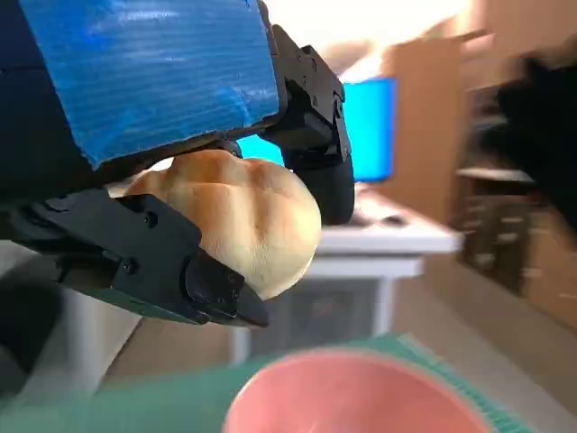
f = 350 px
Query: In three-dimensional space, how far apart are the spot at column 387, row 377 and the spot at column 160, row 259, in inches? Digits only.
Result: 11.9
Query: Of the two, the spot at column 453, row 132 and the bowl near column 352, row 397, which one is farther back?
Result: spot at column 453, row 132
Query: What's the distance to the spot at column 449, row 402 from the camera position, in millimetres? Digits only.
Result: 281
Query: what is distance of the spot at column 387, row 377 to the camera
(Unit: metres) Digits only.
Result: 0.324
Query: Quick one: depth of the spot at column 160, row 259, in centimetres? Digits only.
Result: 8.3
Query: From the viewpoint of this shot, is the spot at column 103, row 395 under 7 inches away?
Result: No
